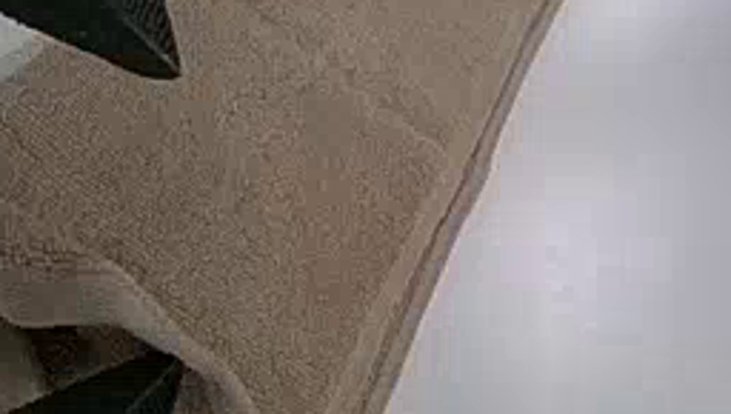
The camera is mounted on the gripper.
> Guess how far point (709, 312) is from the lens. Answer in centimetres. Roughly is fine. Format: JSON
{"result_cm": 35}
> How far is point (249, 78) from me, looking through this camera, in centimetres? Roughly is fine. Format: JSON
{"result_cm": 27}
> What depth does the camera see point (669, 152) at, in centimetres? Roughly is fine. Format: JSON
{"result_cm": 40}
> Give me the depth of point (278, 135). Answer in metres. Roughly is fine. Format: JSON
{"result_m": 0.27}
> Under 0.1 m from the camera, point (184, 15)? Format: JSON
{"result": false}
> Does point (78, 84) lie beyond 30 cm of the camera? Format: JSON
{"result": false}
